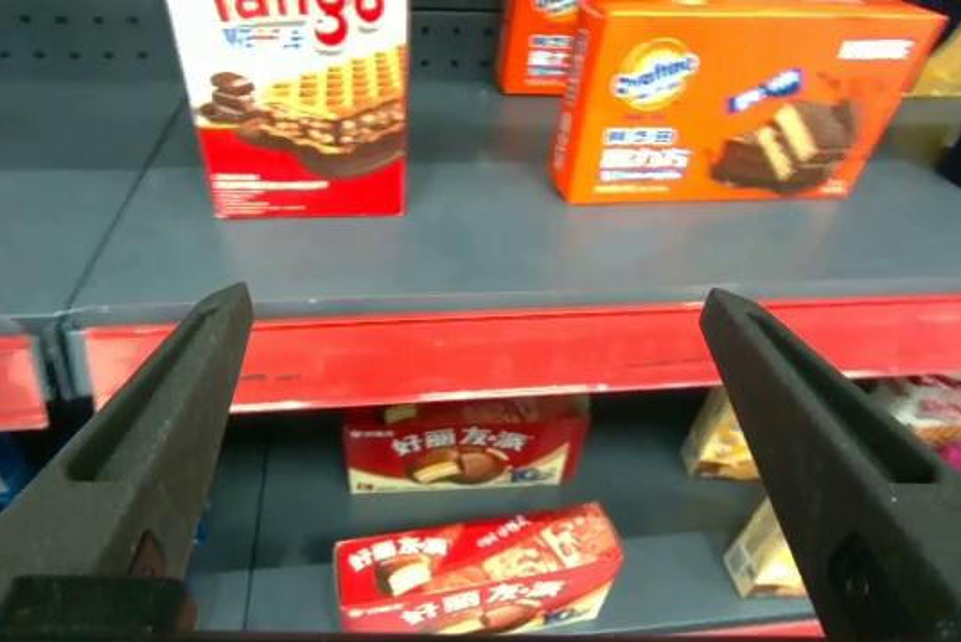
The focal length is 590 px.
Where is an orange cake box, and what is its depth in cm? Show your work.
Pixel: (731, 99)
Edge pixels: (563, 101), (899, 101)
Size in pixels = 899 - 563 = 336 px
Real size ≈ 17.5 cm
Distance = focal length × real size / size in pixels = 590 × 17.5 / 336 = 30.7 cm
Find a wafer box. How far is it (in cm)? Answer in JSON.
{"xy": [291, 62], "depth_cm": 25.7}
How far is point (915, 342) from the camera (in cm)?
28.6
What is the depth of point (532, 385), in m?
0.274
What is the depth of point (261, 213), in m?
0.301
